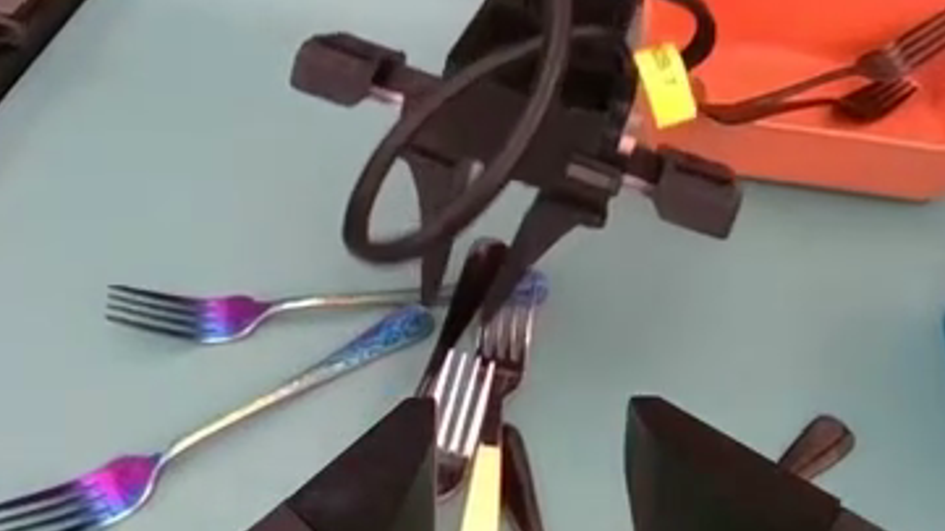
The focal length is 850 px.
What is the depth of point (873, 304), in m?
0.43
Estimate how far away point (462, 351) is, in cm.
39.1
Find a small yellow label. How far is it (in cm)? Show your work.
Pixel: (660, 66)
Edge pixels: (654, 48), (679, 123)
Span in the image = √((679 - 654)² + (123 - 48)²) = 79 px
True span ≈ 2.9 cm
Depth = focal length × true span / span in the image = 850 × 2.9 / 79 = 31.2 cm
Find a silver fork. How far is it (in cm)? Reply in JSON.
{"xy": [85, 506], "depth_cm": 33.8}
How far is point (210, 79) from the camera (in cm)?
50.0
